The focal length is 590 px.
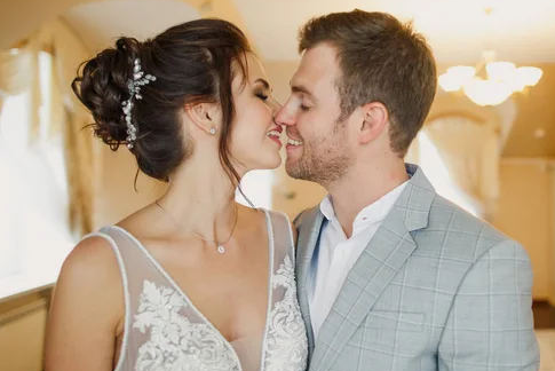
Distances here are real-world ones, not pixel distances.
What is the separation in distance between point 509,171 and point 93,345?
7.71m

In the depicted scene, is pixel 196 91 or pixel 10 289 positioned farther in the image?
pixel 10 289

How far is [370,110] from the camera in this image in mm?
1700

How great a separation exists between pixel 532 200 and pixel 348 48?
7295 mm

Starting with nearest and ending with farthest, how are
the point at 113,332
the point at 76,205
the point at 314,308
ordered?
the point at 113,332 → the point at 314,308 → the point at 76,205

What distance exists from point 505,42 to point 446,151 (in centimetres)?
218

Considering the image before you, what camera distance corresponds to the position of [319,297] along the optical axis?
170cm

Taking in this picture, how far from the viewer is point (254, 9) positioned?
4869 millimetres

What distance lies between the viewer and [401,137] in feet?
5.73

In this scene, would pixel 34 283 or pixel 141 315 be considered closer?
pixel 141 315

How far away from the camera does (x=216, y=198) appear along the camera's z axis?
5.60 feet

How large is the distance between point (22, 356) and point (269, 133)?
82.6 inches

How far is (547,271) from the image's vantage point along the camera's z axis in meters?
8.18

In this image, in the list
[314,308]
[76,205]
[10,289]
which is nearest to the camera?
[314,308]

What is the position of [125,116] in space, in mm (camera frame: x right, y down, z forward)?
(-428, -195, 1656)

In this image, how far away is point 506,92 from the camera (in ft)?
14.6

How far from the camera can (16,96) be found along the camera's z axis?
125 inches

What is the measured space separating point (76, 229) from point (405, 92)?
9.54ft

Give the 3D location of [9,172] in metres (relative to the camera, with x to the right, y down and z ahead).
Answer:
(-1.47, -0.07, 3.24)

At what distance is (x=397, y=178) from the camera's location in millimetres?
1720

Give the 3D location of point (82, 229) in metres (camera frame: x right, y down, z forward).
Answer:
(-1.34, 0.30, 4.05)

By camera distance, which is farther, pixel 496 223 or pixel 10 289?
pixel 496 223

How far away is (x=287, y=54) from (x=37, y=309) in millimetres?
4062
